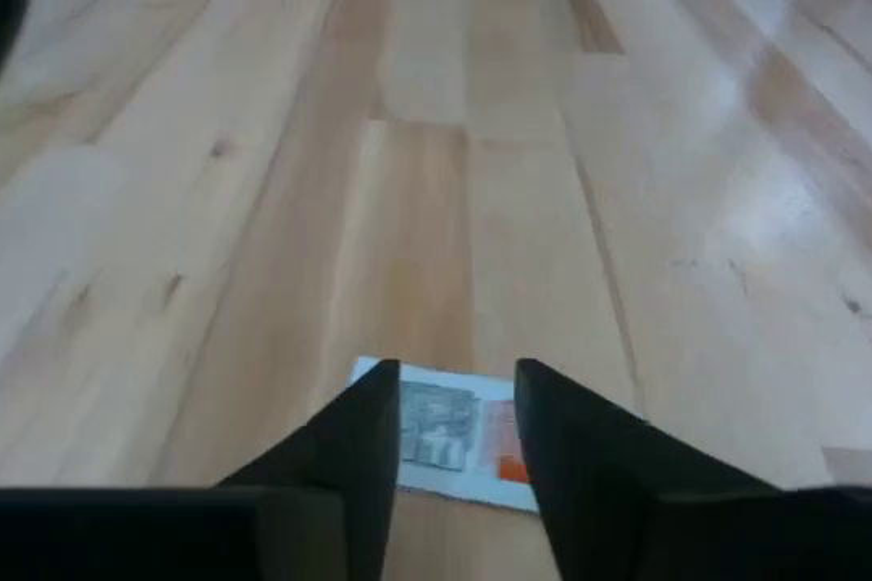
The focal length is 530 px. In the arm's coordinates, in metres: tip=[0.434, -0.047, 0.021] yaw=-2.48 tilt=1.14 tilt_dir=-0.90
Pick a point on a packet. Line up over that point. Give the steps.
Packet: pixel (449, 434)
Spot straight below the gripper: (457, 452)
Error right in the image ~ -0.001 m
Error up in the image ~ 0.005 m
Image right, in the arm's axes = (cos(yaw), sin(yaw)) = (cos(-2.48), sin(-2.48)) = (-0.789, -0.614)
Image up, in the arm's axes = (-sin(yaw), cos(yaw)) = (0.614, -0.789)
Move = error right * image right + error up * image up = -0.001 * (-0.789, -0.614) + 0.005 * (0.614, -0.789) = (0.004, -0.003) m
Goal = tip + move = (0.434, -0.047) + (0.004, -0.003) = (0.438, -0.050) m
Distance to move = sqrt(0.004**2 + (-0.003)**2) = 0.005 m
Already lined up (within 0.02 m)? 0.005 < 0.02, so yes
